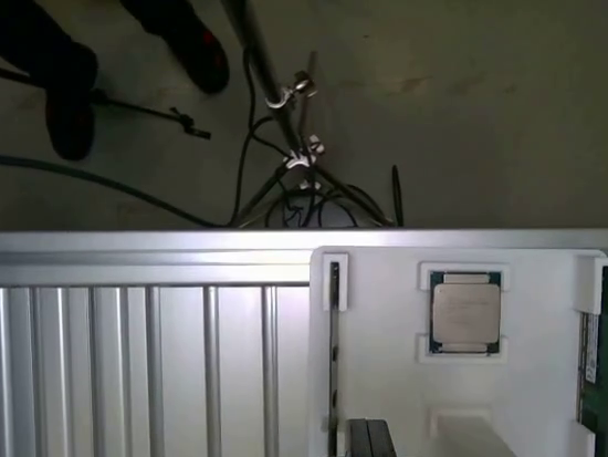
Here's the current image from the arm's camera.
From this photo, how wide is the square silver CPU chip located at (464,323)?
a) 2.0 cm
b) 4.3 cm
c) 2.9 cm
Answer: b) 4.3 cm
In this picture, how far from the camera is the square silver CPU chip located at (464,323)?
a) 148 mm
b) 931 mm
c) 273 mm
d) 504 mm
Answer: c) 273 mm
